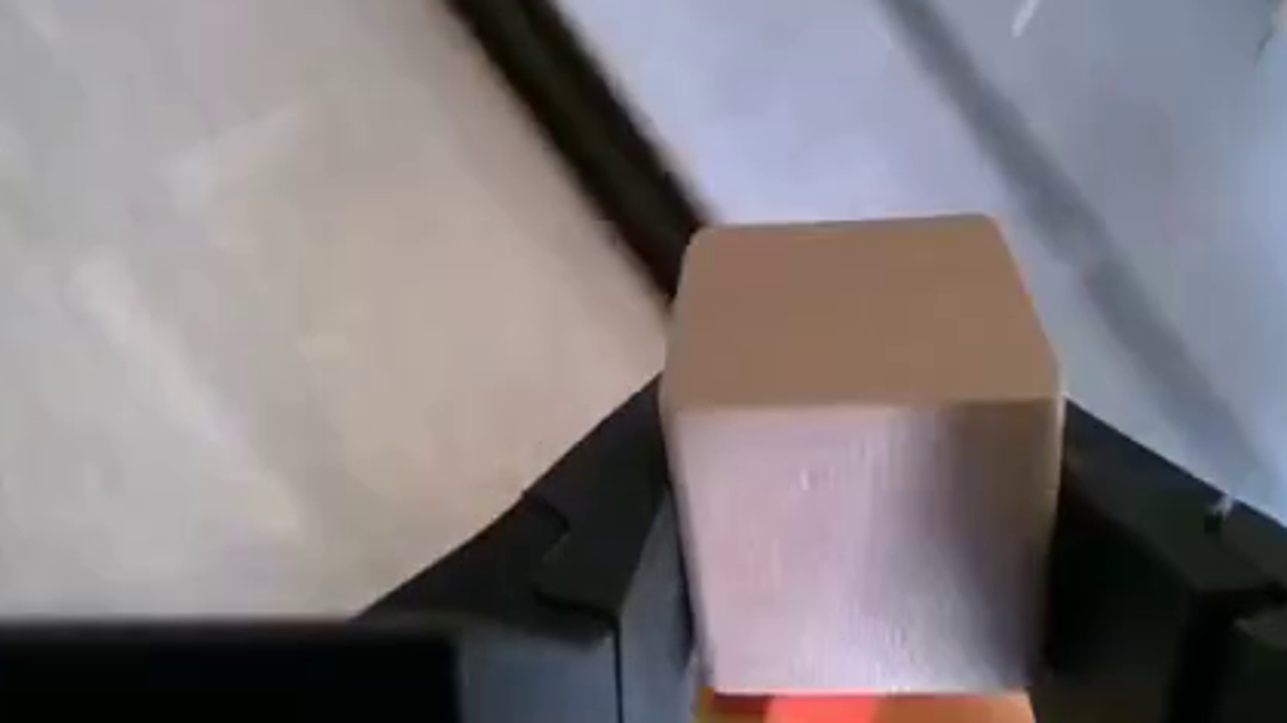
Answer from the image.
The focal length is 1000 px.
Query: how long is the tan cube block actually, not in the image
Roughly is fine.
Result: roughly 4 cm
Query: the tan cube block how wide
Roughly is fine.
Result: roughly 3 cm
